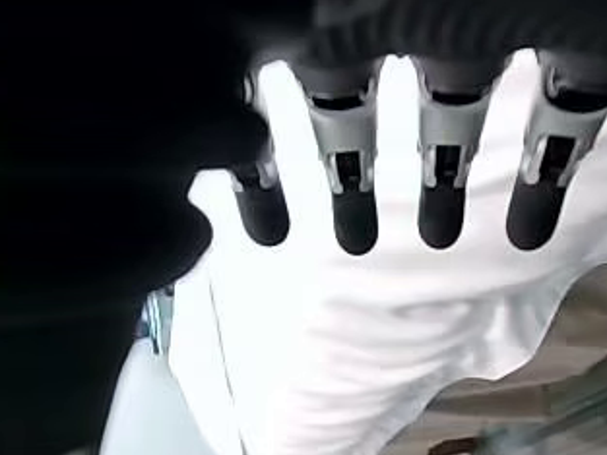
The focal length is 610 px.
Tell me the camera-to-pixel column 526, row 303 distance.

35.5 cm

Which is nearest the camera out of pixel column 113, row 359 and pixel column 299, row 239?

Pixel column 113, row 359

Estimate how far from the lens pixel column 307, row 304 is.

42.4 cm

